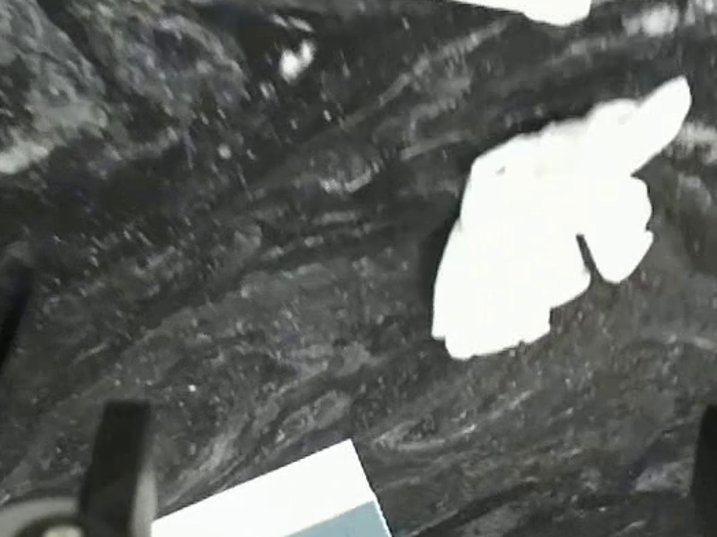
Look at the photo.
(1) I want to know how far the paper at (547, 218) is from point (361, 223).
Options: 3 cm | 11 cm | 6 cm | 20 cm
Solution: 6 cm
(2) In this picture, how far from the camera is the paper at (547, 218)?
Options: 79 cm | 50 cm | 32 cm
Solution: 32 cm
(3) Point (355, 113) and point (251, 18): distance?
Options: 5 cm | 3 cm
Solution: 5 cm
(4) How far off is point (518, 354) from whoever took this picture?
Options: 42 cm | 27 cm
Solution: 42 cm
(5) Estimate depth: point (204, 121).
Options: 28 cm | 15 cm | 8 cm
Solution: 28 cm
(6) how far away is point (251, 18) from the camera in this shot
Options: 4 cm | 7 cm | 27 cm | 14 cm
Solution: 27 cm
